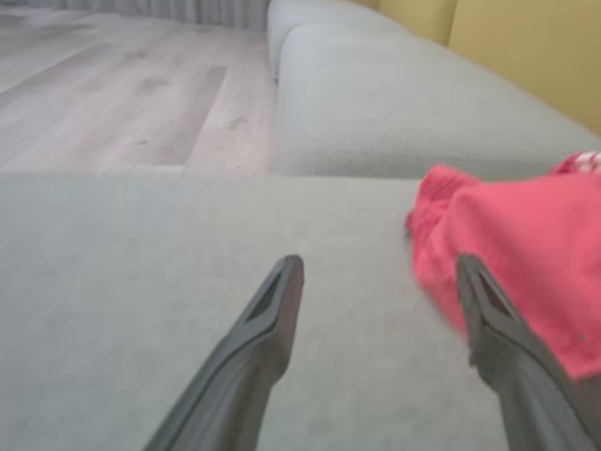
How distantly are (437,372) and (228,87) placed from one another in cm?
184.9

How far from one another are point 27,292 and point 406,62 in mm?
817

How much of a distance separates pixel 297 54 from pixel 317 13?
0.69 meters

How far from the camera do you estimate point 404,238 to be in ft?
0.81

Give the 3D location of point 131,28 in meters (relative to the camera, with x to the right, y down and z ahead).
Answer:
(-1.077, -1.276, 2.764)

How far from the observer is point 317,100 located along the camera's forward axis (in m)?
0.63

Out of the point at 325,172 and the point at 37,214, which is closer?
the point at 37,214

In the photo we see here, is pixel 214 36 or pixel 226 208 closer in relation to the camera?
pixel 226 208

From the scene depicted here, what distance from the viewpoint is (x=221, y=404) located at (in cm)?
6.8

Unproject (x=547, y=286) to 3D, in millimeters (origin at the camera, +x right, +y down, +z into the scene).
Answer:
(106, 26, 151)

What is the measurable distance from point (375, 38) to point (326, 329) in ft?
3.49

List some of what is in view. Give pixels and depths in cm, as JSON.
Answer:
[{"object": "garment", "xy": [584, 265], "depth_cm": 14.5}]

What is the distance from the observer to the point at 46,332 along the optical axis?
0.18 meters

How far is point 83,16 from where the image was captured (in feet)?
9.94

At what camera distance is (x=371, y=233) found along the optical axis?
0.824ft

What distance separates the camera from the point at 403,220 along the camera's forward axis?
26.8cm

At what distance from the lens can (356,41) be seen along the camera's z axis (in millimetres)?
981

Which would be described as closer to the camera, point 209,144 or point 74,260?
point 74,260
